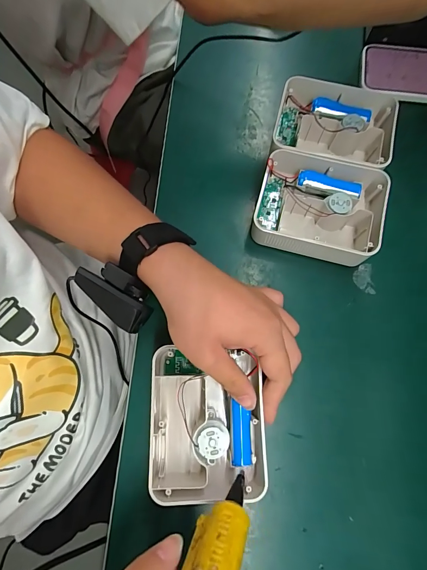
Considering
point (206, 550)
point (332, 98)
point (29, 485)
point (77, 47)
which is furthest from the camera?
point (77, 47)

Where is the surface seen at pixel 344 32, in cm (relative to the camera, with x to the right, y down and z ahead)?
(15.7, -30.2, 37.6)

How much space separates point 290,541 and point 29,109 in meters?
0.49

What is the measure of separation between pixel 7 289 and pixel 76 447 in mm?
195

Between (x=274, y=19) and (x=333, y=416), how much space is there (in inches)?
14.23

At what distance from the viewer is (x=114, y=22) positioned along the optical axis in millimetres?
280

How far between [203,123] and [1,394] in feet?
1.19

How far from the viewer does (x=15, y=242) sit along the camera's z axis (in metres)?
0.28

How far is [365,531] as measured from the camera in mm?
287

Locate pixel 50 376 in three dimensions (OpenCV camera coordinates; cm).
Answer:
(-16.1, 9.0, 30.9)

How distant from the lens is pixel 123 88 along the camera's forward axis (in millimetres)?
536

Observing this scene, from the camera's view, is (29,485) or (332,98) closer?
(29,485)

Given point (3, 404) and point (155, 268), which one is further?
point (3, 404)

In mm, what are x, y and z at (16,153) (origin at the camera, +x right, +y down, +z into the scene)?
(-191, -128, 303)

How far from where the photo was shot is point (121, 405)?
40.4 centimetres

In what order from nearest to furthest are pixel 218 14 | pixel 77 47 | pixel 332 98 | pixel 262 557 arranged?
1. pixel 218 14
2. pixel 262 557
3. pixel 332 98
4. pixel 77 47

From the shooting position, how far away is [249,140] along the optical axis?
0.39m

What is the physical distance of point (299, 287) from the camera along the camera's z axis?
347 millimetres

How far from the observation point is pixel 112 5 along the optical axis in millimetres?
266

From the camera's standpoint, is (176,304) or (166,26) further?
(166,26)

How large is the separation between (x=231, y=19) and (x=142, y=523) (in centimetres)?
42.8

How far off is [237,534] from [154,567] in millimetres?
58

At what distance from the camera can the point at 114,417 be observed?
0.39m
